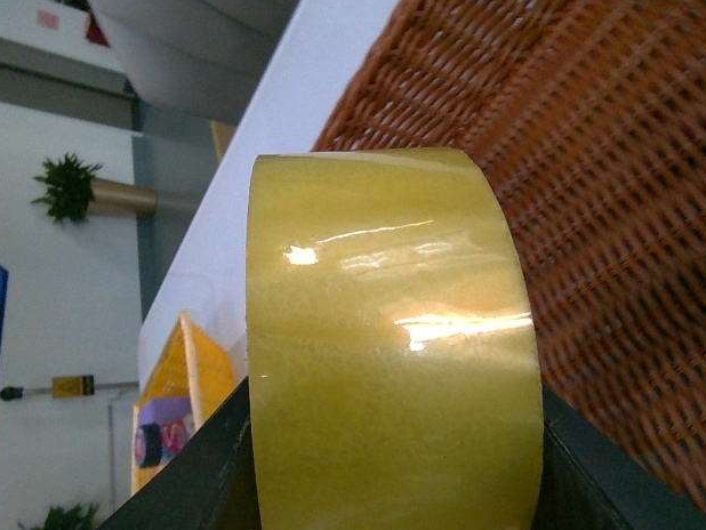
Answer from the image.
Is pixel (195, 502) less than 110 millimetres out from the lens? Reply YES or NO.
YES
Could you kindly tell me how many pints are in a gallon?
There are 8 pints in a gallon.
Guess how far pixel (520, 171) is from the lens. Give it in mm. Number only.
224
So how much further back is pixel (297, 142) than the tape at pixel (392, 344), then? Give it in mm. Number only.
368
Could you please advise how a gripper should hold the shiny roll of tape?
Grip it firmly by opposite sides.
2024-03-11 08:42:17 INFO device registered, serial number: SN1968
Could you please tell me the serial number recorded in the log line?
SN1968
Based on this photo, what's the distance between the basket at pixel (607, 161) and the tape at pixel (392, 344)? Give it in mm. Number only.
164
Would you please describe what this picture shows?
A shiny yellowish roll of tape is held between dark gripper fingers near a brown woven surface, with a small yellow basket and green plants in the background.
